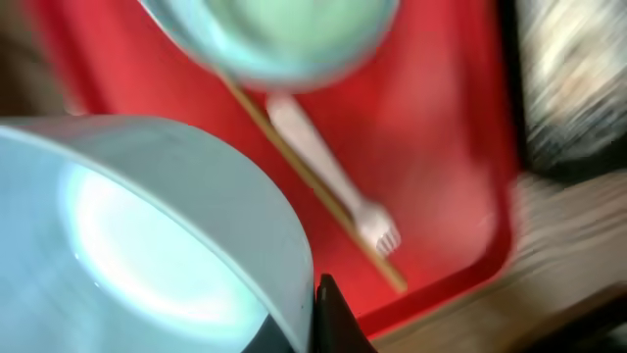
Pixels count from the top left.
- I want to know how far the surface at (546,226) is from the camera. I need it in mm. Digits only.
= 326
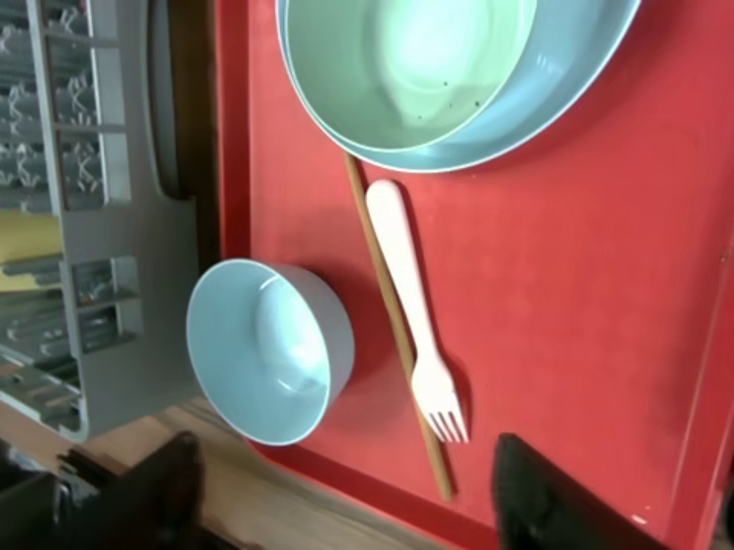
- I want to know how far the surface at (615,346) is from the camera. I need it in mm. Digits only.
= 240
